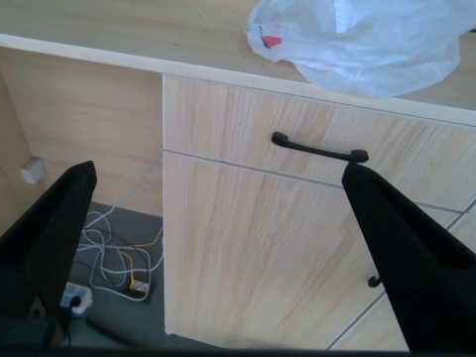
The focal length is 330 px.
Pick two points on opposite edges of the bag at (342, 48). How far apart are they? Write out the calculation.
Real span ≈ 24.8 cm
Edges: (252, 48), (458, 48)
Apparent span = 458 - 252 = 206 px
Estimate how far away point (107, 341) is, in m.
1.035
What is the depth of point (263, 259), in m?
0.632
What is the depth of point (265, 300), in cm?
73.5
